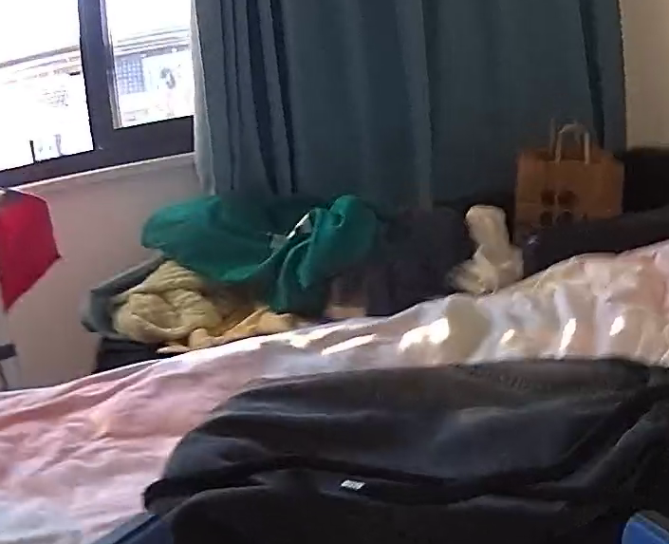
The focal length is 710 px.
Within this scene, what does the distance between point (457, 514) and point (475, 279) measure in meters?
1.159

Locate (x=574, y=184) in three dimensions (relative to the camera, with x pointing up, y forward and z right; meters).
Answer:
(0.241, 1.792, 0.629)

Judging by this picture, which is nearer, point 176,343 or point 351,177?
point 176,343

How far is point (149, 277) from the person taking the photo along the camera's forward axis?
66.08 inches

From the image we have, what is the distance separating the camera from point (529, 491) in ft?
1.134

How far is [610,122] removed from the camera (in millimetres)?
2108

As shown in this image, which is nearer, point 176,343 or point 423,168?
point 176,343

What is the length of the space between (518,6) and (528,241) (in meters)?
0.974

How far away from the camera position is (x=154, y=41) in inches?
77.57

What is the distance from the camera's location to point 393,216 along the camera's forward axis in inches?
65.20

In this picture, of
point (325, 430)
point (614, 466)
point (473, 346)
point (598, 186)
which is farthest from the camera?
point (598, 186)

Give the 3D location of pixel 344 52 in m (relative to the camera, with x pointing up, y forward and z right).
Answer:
(0.605, 1.885, 0.021)

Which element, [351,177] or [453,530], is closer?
[453,530]

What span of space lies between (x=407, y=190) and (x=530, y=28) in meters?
0.644

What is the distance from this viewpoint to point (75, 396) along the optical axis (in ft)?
2.391

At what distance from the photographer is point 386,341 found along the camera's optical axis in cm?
78.2

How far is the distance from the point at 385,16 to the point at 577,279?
1.219 metres

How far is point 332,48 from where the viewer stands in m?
1.877

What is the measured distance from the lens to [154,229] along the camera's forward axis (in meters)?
1.723

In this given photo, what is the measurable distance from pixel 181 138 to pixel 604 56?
1314 millimetres

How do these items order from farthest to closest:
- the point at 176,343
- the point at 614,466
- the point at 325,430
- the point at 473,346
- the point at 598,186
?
the point at 598,186, the point at 176,343, the point at 473,346, the point at 325,430, the point at 614,466

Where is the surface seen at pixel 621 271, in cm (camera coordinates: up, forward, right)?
(0.7, 91.1, 38.9)

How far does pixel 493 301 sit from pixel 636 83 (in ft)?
4.946
